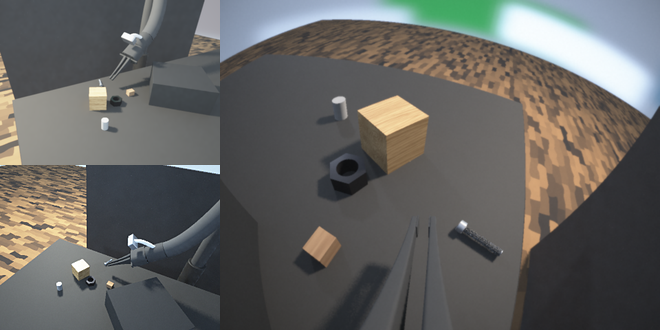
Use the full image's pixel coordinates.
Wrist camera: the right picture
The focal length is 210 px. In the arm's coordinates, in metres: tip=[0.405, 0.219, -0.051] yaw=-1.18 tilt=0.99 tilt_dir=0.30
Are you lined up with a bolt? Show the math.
Bolt: at (477, 238)
Where the gripper would land, going straight down: (419, 242)
Gap right in the picture ≈ 0.054 m
Gap up in the picture ≈ 0.004 m
Picture right, in the arm's axes = (cos(yaw), sin(yaw)) = (cos(-1.18), sin(-1.18)) = (0.381, -0.925)
Picture up, in the arm's axes = (-sin(yaw), cos(yaw)) = (0.925, 0.381)
Move = gap right × picture right + gap up × picture up = 0.054 × (0.381, -0.925) + 0.004 × (0.925, 0.381) = (0.024, -0.048) m
Goal = tip + move = (0.405, 0.219) + (0.024, -0.048) = (0.429, 0.171) m
Distance to move = √(0.024² + (-0.048)²) = 0.054 m
Lined up (within 0.02 m)? 0.054 ≥ 0.02, so no
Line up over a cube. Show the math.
Cube: at (392, 132)
Where the gripper would land, going straight down: (419, 242)
Gap right in the picture ≈ -0.036 m
Gap up in the picture ≈ 0.084 m
Picture right, in the arm's axes = (cos(yaw), sin(yaw)) = (cos(-1.18), sin(-1.18)) = (0.381, -0.925)
Picture up, in the arm's axes = (-sin(yaw), cos(yaw)) = (0.925, 0.381)
Move = gap right × picture right + gap up × picture up = -0.036 × (0.381, -0.925) + 0.084 × (0.925, 0.381) = (0.064, 0.065) m
Goal = tip + move = (0.405, 0.219) + (0.064, 0.065) = (0.469, 0.284) m
Distance to move = √(0.064² + 0.065²) = 0.091 m
Lined up before moving (within 0.02 m)? 0.091 ≥ 0.02, so no
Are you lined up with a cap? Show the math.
Cap: at (340, 108)
Where the gripper would land, going straight down: (419, 242)
Gap right in the picture ≈ -0.130 m
Gap up in the picture ≈ 0.173 m
Picture right, in the arm's axes = (cos(yaw), sin(yaw)) = (cos(-1.18), sin(-1.18)) = (0.381, -0.925)
Picture up, in the arm's axes = (-sin(yaw), cos(yaw)) = (0.925, 0.381)
Move = gap right × picture right + gap up × picture up = -0.130 × (0.381, -0.925) + 0.173 × (0.925, 0.381) = (0.110, 0.186) m
Goal = tip + move = (0.405, 0.219) + (0.110, 0.186) = (0.515, 0.405) m
Distance to move = √(0.110² + 0.186²) = 0.216 m
Lined up (within 0.02 m)? 0.216 ≥ 0.02, so no
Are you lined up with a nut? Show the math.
Nut: at (346, 166)
Where the gripper would land, going straight down: (419, 242)
Gap right in the picture ≈ -0.088 m
Gap up in the picture ≈ 0.076 m
Picture right, in the arm's axes = (cos(yaw), sin(yaw)) = (cos(-1.18), sin(-1.18)) = (0.381, -0.925)
Picture up, in the arm's axes = (-sin(yaw), cos(yaw)) = (0.925, 0.381)
Move = gap right × picture right + gap up × picture up = -0.088 × (0.381, -0.925) + 0.076 × (0.925, 0.381) = (0.037, 0.110) m
Goal = tip + move = (0.405, 0.219) + (0.037, 0.110) = (0.442, 0.329) m
Distance to move = √(0.037² + 0.110²) = 0.116 m
Lined up (within 0.02 m)? 0.116 ≥ 0.02, so no
